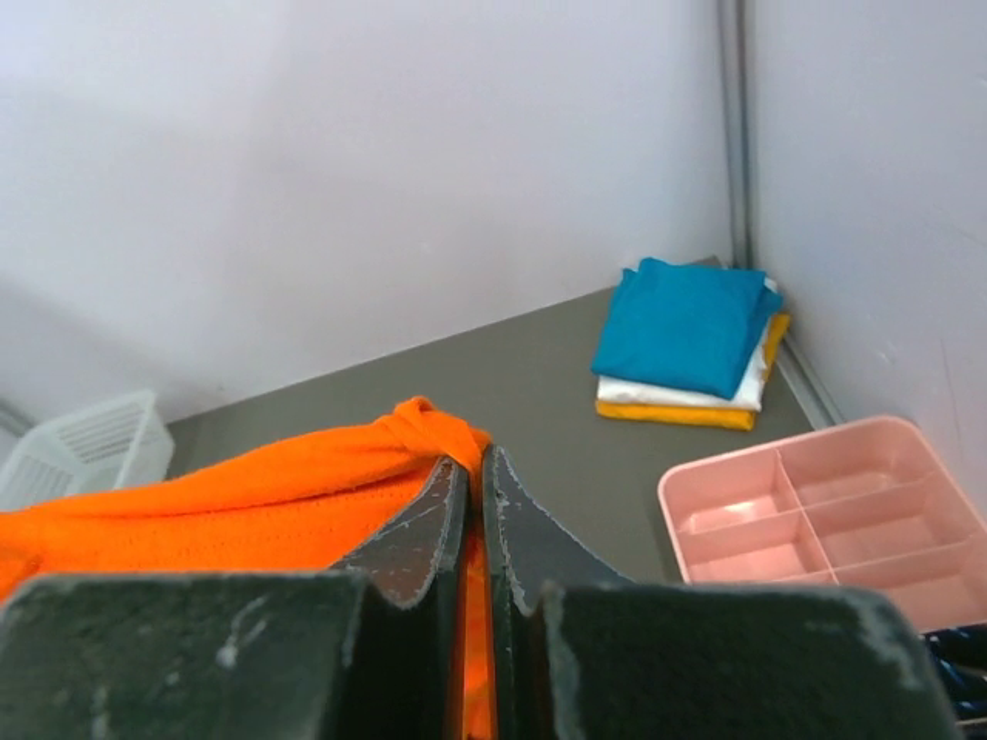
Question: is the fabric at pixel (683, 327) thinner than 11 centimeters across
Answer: No.

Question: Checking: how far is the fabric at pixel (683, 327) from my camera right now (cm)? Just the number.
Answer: 71

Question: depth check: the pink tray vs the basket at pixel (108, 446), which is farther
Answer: basket

